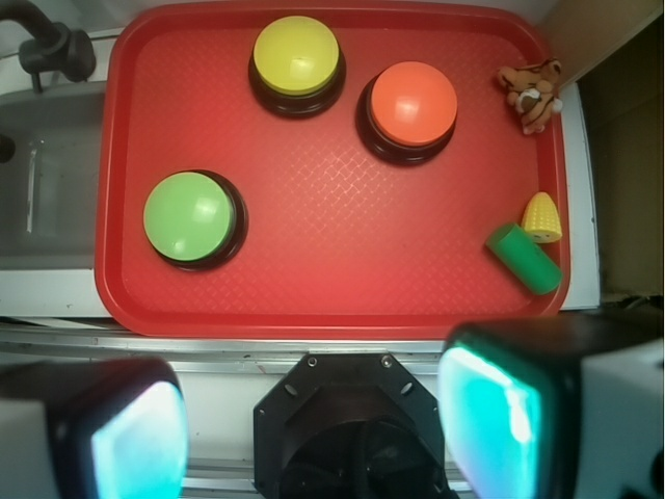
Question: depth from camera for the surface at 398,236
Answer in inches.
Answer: 11.6

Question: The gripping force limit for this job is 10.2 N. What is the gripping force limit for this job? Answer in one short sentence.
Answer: The gripping force limit is 10.2 N.

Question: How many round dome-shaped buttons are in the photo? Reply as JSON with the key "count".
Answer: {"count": 3}

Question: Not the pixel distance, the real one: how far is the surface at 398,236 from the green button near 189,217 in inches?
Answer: 6.7

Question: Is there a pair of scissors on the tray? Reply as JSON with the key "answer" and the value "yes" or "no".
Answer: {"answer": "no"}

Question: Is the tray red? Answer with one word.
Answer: Yes

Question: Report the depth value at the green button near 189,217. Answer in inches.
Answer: 10.2

